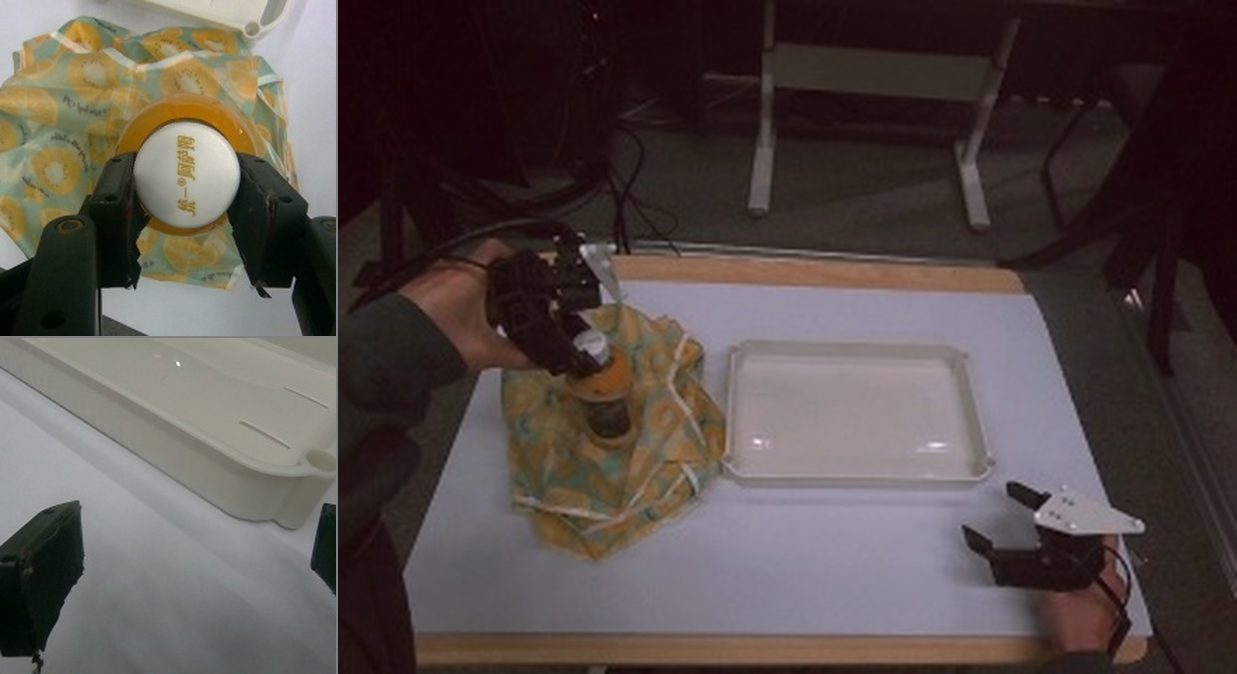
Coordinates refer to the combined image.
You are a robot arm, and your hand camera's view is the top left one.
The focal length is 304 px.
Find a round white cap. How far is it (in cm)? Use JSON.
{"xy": [187, 184], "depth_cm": 9.0}
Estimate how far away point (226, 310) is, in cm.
31.9
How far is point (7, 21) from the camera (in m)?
0.342
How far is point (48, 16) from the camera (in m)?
0.333
